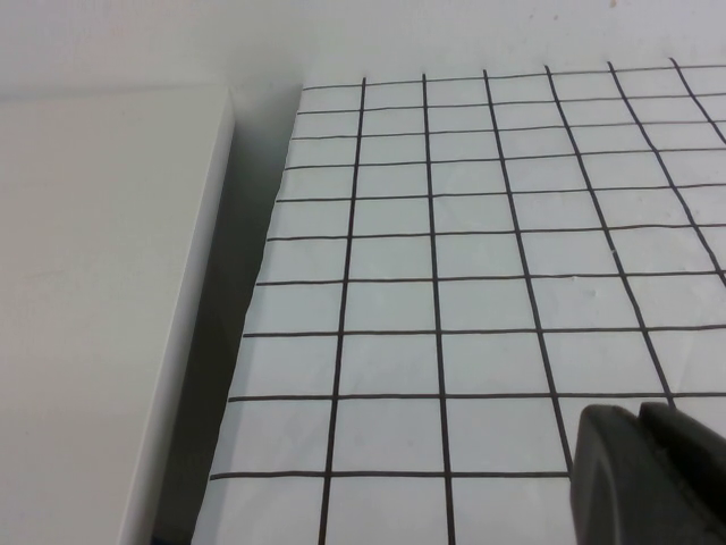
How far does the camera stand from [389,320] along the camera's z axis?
359 mm

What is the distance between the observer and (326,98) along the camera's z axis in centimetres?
55.8

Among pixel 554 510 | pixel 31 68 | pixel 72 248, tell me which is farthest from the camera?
pixel 31 68

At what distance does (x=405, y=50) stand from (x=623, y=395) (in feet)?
1.141

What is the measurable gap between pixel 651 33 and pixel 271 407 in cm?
42.7

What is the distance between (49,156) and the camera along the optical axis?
51.5 centimetres

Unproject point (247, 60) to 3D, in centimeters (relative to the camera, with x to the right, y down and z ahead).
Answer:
(-9.1, -18.1, 56.5)

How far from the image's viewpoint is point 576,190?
17.21 inches

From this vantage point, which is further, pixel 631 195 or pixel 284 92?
pixel 284 92

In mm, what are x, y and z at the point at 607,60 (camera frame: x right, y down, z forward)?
(199, -177, 552)

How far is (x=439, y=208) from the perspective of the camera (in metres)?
0.433

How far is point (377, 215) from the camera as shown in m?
0.432

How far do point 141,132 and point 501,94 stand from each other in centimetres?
28.2

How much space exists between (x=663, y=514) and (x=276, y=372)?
0.269m

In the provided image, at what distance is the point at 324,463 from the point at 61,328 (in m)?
0.171

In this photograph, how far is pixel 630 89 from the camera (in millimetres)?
529

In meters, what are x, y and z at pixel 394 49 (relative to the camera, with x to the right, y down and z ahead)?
(0.029, -0.187, 0.553)

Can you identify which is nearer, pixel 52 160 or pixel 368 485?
pixel 368 485

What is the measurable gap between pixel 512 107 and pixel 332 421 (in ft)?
1.034

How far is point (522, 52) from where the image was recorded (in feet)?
1.806

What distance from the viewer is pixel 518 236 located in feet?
1.332

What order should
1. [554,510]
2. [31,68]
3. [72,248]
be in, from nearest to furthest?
[554,510]
[72,248]
[31,68]

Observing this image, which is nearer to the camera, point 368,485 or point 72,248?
point 368,485
